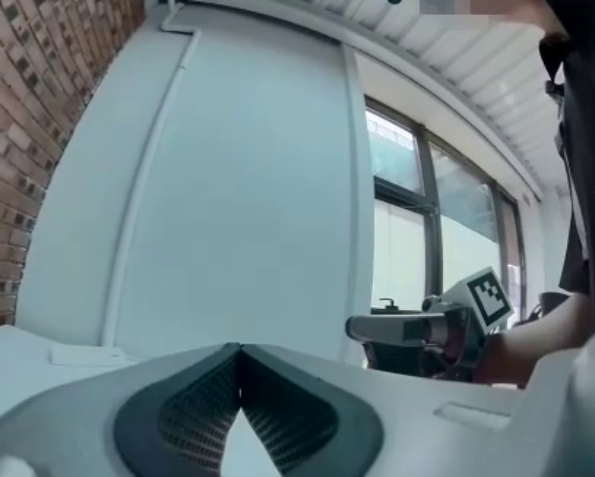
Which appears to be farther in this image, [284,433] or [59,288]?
[59,288]

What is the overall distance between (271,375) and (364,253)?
36.70 inches

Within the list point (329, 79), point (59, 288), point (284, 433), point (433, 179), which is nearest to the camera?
point (284, 433)

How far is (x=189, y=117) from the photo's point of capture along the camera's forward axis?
0.78 m

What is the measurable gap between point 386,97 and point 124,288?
87.11 inches

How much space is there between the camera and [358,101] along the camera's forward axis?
3.925 feet

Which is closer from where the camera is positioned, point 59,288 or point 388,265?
point 59,288

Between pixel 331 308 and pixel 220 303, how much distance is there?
0.44 meters

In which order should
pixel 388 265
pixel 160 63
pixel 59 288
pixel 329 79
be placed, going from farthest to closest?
pixel 388 265 → pixel 329 79 → pixel 160 63 → pixel 59 288

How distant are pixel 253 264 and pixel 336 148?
0.69 meters

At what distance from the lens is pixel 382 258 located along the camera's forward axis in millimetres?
1500

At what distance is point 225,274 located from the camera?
72.9cm

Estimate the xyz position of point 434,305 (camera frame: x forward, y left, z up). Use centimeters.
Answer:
(27.8, -18.2, -8.4)

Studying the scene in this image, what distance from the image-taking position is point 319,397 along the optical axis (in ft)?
0.22

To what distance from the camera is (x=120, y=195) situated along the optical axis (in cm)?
60.9

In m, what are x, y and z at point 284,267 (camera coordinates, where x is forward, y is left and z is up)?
(0.828, 0.047, -0.106)

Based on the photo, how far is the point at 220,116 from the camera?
0.84 metres

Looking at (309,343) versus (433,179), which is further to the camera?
(433,179)

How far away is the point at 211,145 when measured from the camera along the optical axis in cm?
79.4

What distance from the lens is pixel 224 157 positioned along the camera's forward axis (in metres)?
0.81

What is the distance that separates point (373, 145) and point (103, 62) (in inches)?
71.38

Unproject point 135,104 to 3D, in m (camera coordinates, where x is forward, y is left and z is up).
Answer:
(0.685, 0.656, 0.591)

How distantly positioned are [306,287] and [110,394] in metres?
0.82
